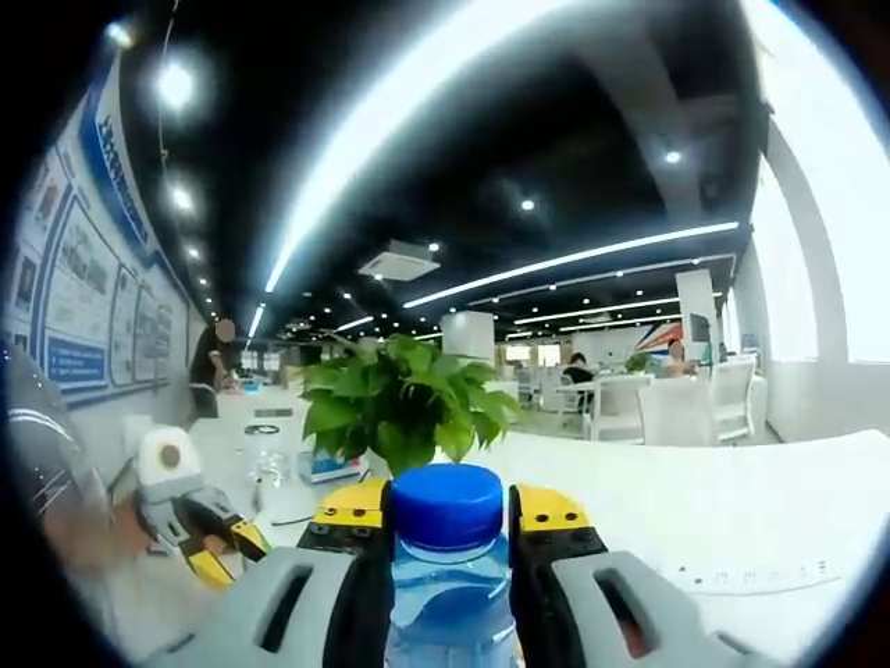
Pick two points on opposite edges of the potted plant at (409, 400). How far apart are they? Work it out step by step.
True size ≈ 20.0 cm
Endpoints: (389, 467), (427, 342)
Size in pixels = √((427 − 389)² + (467 − 342)²) = 131 px
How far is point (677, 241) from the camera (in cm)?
312.8
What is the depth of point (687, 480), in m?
0.441
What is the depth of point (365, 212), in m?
2.975
